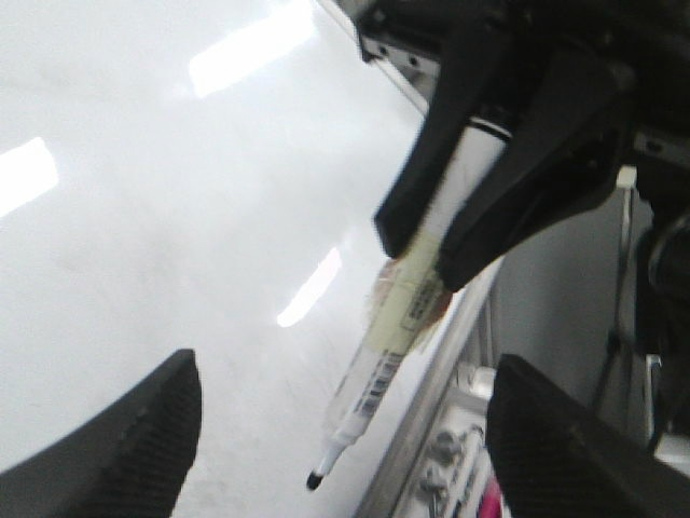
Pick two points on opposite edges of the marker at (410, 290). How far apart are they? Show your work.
Actual size ≈ 13.5 cm
Opposite edges: (312, 489), (494, 124)
Size in pixels = √((494 − 312)² + (489 − 124)²) = 408 px
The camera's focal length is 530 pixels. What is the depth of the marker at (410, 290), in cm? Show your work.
Distance = focal length × actual size / size in pixels = 530 × 13.5 / 408 = 17.5 cm
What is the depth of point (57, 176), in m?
0.304
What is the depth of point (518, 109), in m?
0.171
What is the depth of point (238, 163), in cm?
39.1
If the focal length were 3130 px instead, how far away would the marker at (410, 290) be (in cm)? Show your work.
Distance = focal length × actual size / size in pixels = 3130 × 13.5 / 408 = 103.6 cm
